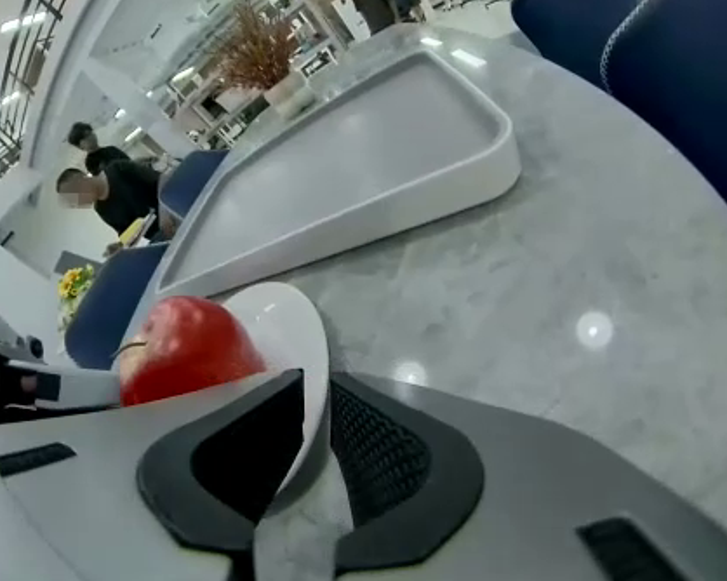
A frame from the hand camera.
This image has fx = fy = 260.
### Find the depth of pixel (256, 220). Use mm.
271 mm

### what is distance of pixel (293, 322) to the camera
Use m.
0.156 m

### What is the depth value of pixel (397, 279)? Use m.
0.154 m

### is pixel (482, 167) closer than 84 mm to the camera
No

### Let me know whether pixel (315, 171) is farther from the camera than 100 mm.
Yes

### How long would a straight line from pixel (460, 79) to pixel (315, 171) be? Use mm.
164 mm

